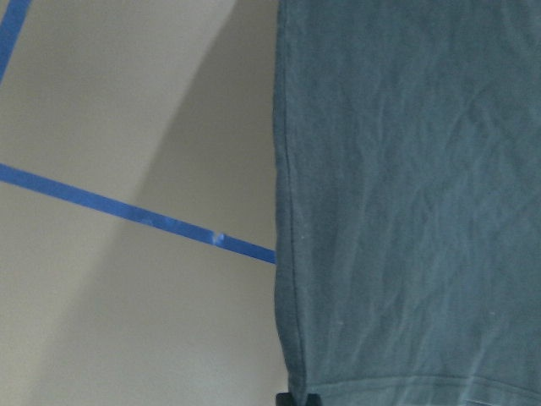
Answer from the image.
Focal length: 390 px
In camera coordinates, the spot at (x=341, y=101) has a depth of 25.0 centimeters.
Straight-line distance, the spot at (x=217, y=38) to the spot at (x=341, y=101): 9.2 centimeters.
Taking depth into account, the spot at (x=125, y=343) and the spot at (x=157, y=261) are 6.2 centimeters apart.
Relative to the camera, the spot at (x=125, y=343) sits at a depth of 27.1 centimeters.
